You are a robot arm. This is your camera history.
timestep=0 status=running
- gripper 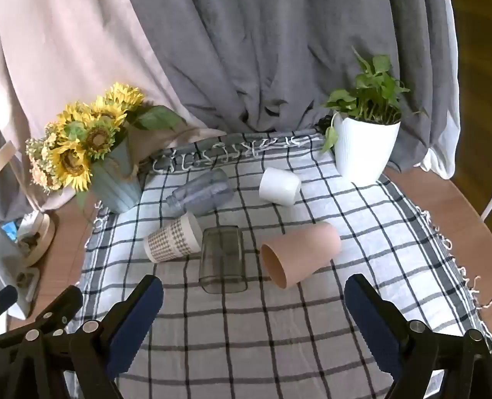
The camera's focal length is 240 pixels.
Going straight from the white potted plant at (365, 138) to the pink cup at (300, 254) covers twenty-five centimetres.
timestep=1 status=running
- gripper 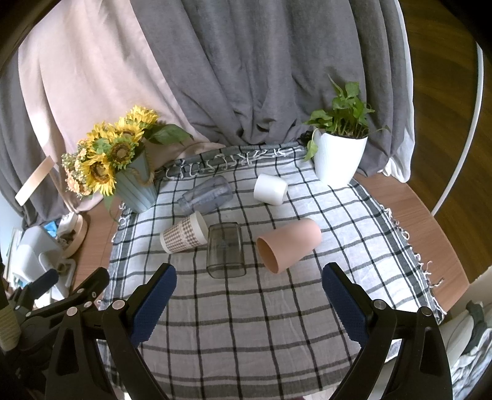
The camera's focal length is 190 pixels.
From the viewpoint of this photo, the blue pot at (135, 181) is forty-one centimetres away.
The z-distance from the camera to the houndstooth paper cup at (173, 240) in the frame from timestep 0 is thirty-six centimetres.
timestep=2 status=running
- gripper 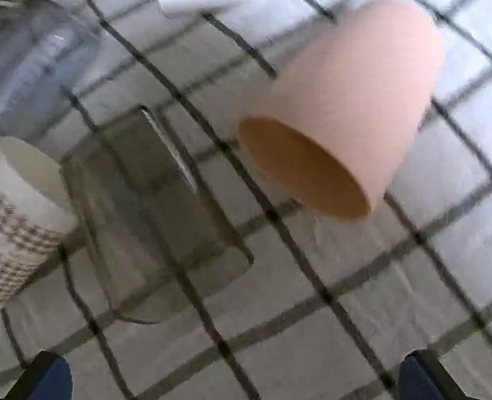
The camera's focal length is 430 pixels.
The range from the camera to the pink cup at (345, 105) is seventeen centimetres.
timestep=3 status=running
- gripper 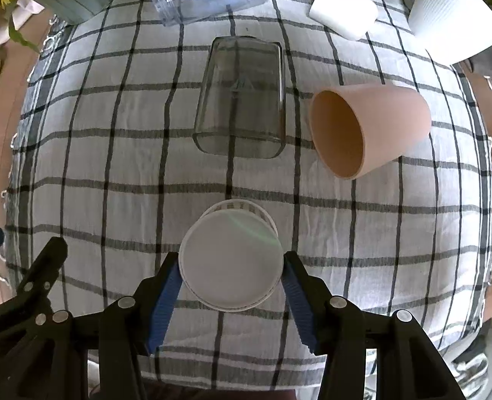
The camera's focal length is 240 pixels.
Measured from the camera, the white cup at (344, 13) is eighteen centimetres away.
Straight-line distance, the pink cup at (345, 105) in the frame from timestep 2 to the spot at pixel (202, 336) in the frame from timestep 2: fourteen centimetres.
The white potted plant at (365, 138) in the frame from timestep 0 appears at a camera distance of thirty-nine centimetres.
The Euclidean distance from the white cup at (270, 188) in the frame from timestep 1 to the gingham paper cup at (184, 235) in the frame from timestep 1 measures twenty-one centimetres.
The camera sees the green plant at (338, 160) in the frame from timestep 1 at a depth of forty centimetres.
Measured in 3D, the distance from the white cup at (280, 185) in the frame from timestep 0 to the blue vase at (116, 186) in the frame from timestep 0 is thirty-four centimetres.
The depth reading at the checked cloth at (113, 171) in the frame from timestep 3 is twenty centimetres.
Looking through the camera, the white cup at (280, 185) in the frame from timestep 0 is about forty-three centimetres away.
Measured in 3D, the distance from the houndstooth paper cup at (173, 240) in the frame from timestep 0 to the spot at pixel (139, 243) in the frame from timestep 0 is twelve centimetres.
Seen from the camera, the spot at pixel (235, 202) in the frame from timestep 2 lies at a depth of twenty-four centimetres.
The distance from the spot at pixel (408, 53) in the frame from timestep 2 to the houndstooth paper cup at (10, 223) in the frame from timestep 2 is twenty-two centimetres.
